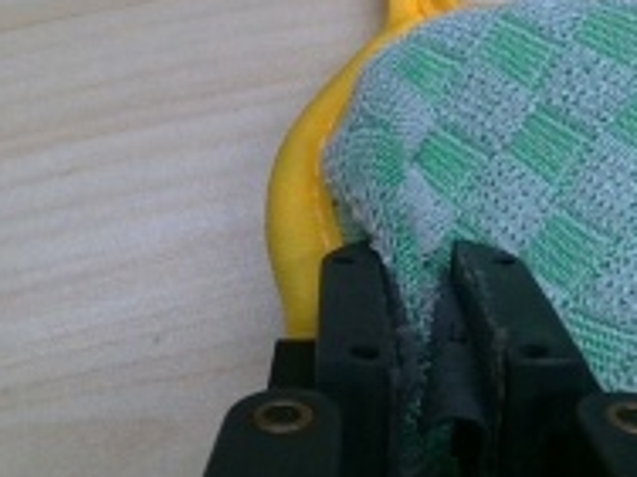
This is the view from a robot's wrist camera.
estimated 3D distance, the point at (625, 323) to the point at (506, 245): 20 millimeters
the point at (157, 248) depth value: 141 millimeters
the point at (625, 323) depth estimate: 101 millimeters
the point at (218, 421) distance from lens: 129 millimeters
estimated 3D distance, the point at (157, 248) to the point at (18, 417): 39 millimeters
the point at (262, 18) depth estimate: 157 millimeters
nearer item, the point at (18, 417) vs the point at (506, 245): The point at (506, 245)
